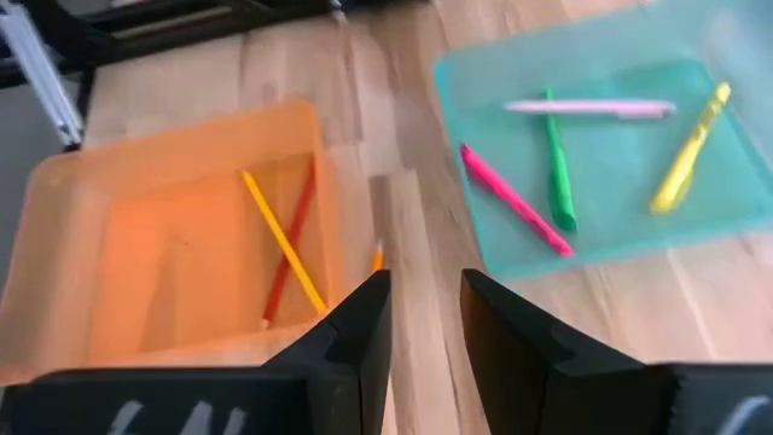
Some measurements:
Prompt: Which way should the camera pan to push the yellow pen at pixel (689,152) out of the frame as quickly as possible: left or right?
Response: Left.

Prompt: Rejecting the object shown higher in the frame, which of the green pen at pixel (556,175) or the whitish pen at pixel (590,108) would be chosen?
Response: The green pen.

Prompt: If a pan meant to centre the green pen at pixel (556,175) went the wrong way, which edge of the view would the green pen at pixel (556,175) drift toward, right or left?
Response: Right.

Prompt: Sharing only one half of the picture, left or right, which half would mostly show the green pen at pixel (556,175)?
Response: Right.

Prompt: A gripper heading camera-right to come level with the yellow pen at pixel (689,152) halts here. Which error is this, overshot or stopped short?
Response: Stopped short.

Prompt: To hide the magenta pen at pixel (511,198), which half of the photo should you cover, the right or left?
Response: Right.

